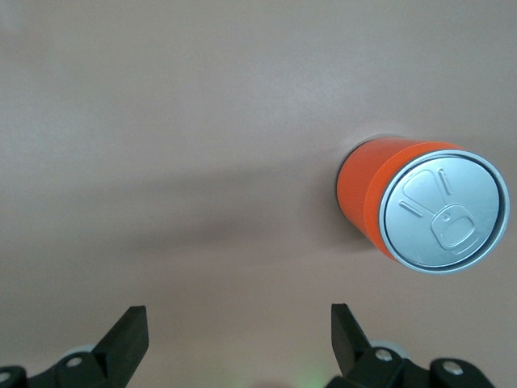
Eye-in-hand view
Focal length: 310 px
- How far does the hand need to go straight ahead to be even with the orange can at 424,210?
- 232 mm
- What horizontal-and-vertical displacement aligns the gripper with the orange can at 424,210?
- right 221 mm / up 13 mm
